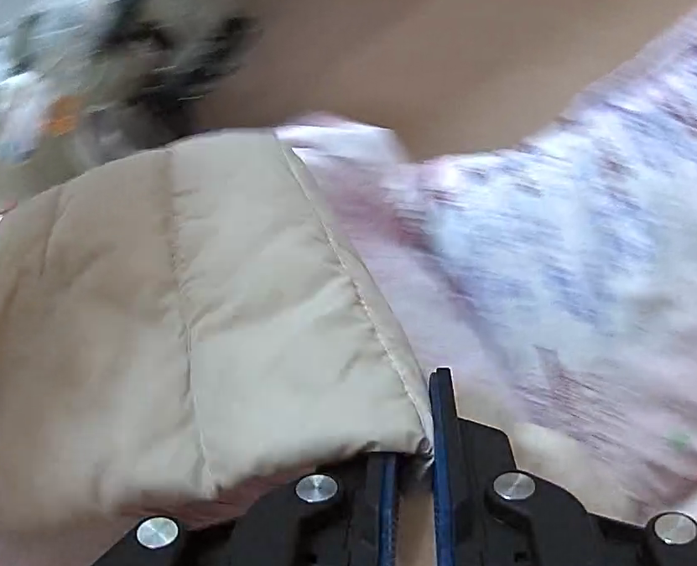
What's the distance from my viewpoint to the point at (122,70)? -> ~59.0 centimetres
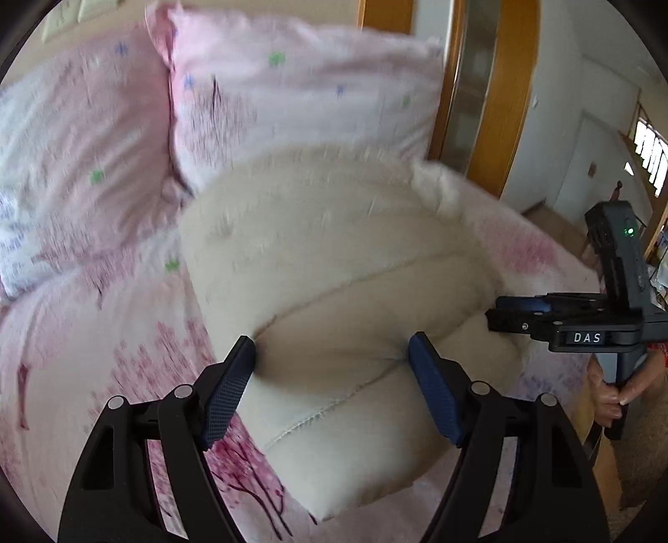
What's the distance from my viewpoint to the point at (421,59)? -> ~34.3 centimetres
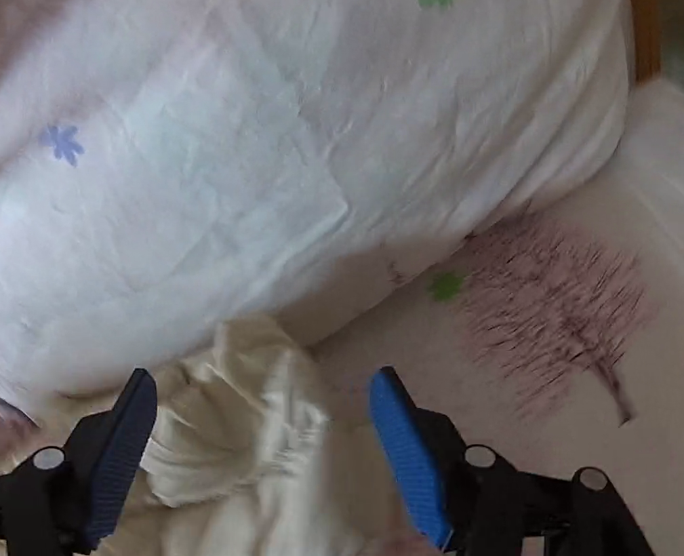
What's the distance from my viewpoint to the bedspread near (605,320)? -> ~19.7 centimetres
